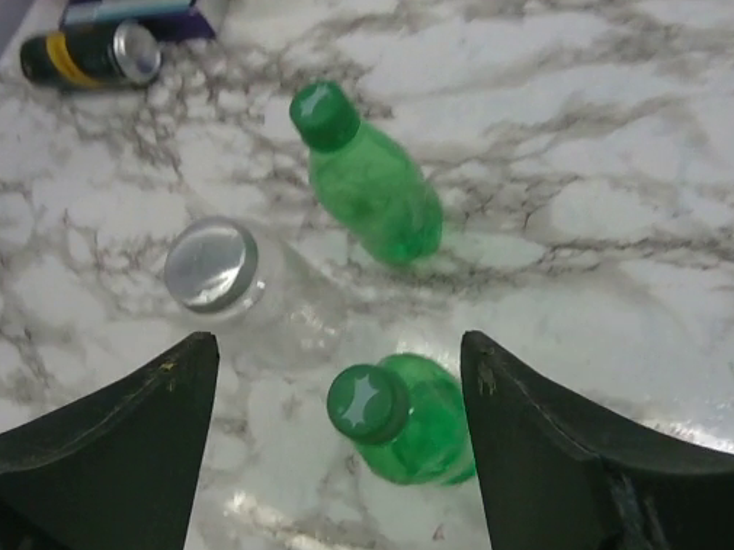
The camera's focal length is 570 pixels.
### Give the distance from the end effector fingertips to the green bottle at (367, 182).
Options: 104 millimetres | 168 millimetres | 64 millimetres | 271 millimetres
168 millimetres

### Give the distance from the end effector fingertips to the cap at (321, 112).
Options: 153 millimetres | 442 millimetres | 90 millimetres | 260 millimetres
153 millimetres

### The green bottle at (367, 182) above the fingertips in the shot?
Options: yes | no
yes

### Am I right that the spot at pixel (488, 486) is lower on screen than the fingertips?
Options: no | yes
yes

